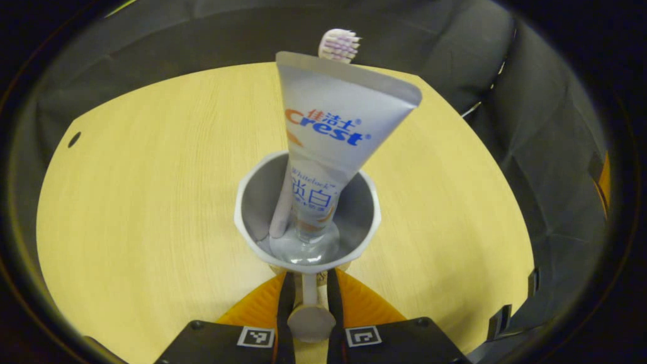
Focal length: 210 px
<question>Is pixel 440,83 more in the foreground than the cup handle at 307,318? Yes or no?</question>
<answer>No.</answer>
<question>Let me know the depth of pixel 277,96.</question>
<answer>Roughly 34.1 cm.</answer>
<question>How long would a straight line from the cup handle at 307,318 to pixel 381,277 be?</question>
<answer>Best guess: 15.0 cm.</answer>
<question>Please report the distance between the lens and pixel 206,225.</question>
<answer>Around 19.9 cm.</answer>
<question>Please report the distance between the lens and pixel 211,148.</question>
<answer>About 25.6 cm from the camera.</answer>
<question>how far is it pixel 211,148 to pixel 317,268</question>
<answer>That's roughly 24.6 cm.</answer>
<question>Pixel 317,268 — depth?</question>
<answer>10.3 cm.</answer>
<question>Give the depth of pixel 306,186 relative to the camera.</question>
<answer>10.4 cm.</answer>
